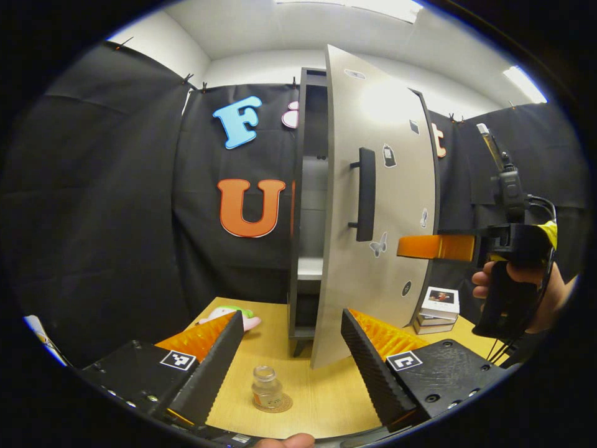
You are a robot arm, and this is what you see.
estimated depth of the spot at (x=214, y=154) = 85 cm
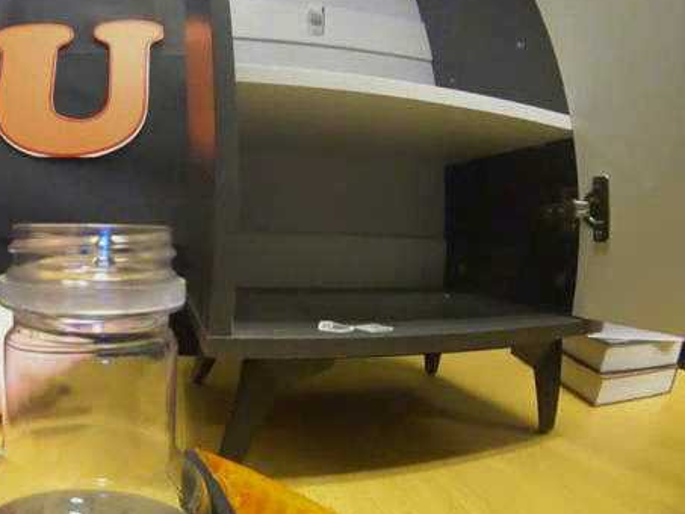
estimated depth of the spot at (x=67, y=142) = 65 cm
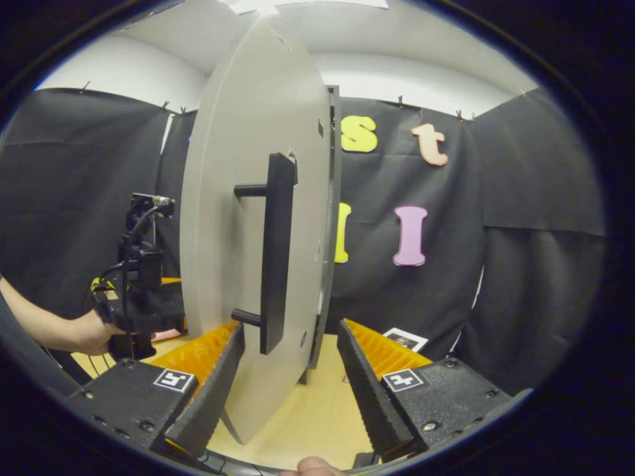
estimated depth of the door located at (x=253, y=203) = 17 cm
